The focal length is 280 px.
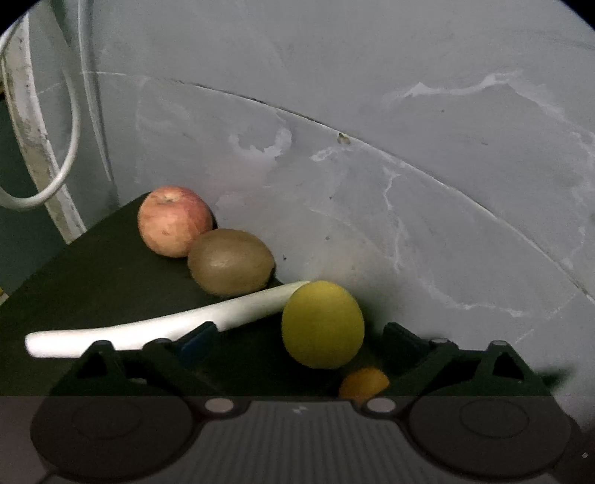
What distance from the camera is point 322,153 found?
5.64 inches

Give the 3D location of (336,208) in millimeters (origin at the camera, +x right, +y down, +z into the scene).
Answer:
(19, -30, 161)

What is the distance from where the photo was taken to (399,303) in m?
0.18

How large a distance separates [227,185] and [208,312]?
10.0 cm

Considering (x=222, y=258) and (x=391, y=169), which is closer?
(x=391, y=169)

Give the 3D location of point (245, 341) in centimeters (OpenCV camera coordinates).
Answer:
(-4.4, 6.1, 19.9)

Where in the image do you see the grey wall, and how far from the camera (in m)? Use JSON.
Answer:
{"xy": [409, 149], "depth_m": 0.113}

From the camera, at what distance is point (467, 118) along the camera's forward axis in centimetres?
8.7

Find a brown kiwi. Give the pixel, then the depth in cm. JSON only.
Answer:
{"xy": [231, 261], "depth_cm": 19.3}

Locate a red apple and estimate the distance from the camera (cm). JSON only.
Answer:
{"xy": [174, 220], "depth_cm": 20.4}

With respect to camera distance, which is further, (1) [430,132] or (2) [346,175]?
(2) [346,175]

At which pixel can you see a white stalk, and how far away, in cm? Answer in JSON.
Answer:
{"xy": [160, 328], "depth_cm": 17.1}

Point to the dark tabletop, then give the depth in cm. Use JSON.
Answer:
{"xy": [93, 268], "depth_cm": 21.4}

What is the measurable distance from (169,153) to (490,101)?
0.26 metres

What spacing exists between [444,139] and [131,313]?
0.25 metres

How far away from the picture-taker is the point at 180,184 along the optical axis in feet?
0.84

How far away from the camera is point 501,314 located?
130 millimetres

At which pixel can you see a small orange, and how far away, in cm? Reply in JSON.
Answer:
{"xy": [363, 384], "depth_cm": 15.6}

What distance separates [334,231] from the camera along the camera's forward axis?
0.17 m

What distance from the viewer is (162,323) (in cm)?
17.3

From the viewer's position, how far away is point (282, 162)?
16.3 centimetres

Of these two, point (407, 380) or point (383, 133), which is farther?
point (383, 133)

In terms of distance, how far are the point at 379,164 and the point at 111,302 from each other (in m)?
0.23
